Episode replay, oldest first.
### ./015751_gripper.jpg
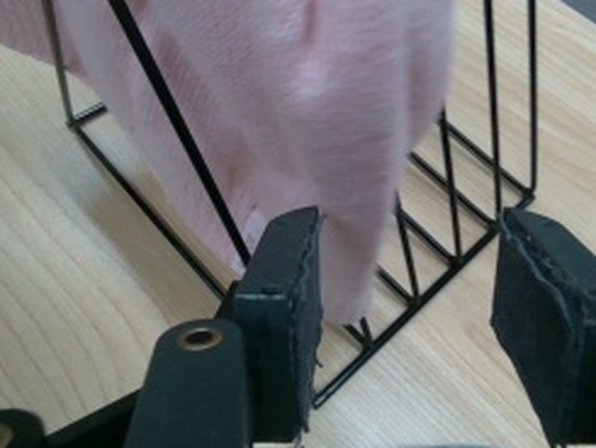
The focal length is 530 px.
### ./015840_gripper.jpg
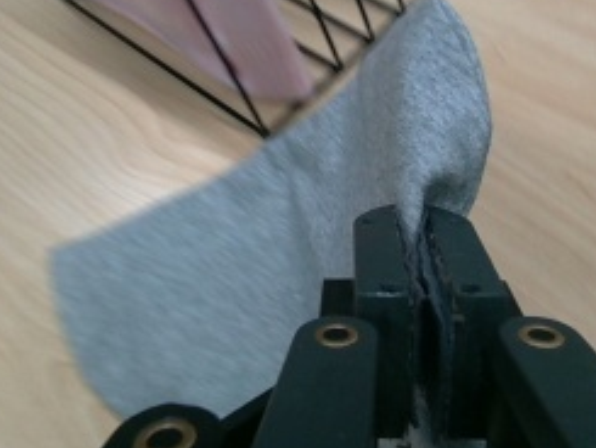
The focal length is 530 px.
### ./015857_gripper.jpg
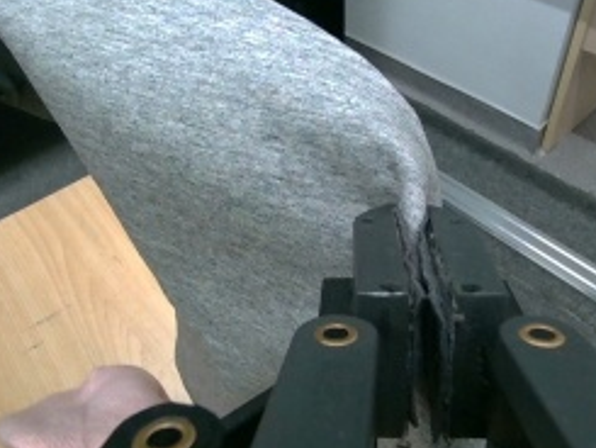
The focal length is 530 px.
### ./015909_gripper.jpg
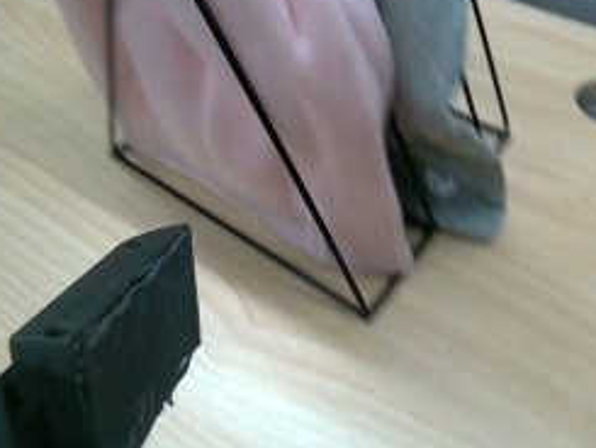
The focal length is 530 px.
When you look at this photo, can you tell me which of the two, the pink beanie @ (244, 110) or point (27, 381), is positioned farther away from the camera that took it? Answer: The pink beanie @ (244, 110).
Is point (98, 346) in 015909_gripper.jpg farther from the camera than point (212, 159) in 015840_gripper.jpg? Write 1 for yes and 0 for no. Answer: 0
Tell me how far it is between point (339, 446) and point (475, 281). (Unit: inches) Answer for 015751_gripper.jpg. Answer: 3.9 inches.
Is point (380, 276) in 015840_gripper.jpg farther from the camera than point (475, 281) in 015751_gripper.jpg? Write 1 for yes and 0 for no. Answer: 0
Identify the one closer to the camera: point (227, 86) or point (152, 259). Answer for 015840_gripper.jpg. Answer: Point (152, 259).
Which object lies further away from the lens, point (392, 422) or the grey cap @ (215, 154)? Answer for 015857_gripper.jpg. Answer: The grey cap @ (215, 154).
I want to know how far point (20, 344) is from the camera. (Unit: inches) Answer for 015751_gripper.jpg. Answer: 9.2 inches.
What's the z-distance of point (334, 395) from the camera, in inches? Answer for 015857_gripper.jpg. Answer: 2.3 inches.
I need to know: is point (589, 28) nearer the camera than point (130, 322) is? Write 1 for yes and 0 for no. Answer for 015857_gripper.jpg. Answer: 0
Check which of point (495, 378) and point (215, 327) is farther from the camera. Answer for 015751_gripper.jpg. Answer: Point (495, 378).
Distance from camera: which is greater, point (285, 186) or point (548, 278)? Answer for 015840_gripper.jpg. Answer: Point (285, 186).
